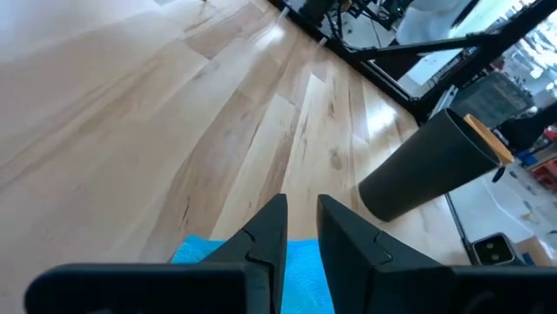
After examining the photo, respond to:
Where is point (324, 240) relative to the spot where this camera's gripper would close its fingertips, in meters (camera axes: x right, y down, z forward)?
(0.005, 0.008, -0.015)

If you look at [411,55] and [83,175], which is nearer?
[83,175]

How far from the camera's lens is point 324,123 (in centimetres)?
41.8

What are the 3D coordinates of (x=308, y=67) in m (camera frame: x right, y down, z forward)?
(0.053, -0.171, 0.524)

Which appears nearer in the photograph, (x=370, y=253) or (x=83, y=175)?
(x=370, y=253)

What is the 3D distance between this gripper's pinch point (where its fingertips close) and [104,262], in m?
0.124

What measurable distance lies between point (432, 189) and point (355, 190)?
8.8cm

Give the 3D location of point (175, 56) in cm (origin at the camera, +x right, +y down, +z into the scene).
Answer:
(-11.7, -11.5, 31.2)

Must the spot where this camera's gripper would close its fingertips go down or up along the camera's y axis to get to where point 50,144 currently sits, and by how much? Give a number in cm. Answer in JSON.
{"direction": "up", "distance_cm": 2.9}

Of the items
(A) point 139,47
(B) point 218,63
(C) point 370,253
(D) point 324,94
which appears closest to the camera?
(C) point 370,253

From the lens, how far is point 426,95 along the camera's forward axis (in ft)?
2.352

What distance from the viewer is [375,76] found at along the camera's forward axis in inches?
27.95

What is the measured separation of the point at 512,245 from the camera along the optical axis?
1.246ft

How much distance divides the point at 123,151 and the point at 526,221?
4.701 metres

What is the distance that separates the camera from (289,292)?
7.83 inches

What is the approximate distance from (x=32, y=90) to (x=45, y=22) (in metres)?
0.085

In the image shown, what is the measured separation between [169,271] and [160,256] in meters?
0.159

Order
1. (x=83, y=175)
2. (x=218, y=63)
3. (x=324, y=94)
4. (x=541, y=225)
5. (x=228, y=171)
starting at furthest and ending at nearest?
(x=541, y=225) → (x=324, y=94) → (x=218, y=63) → (x=228, y=171) → (x=83, y=175)

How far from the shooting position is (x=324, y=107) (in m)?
0.454

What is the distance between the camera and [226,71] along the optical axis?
0.355 meters

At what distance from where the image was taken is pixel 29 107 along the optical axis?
185 millimetres

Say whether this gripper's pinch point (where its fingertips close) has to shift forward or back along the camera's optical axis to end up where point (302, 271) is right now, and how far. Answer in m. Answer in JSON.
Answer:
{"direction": "forward", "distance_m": 0.107}

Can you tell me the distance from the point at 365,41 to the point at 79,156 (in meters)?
0.651

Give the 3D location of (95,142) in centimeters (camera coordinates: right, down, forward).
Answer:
(-13.0, -1.2, 19.6)

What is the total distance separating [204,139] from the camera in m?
0.258

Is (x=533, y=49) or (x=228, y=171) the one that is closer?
(x=228, y=171)

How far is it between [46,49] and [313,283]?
10.98 inches
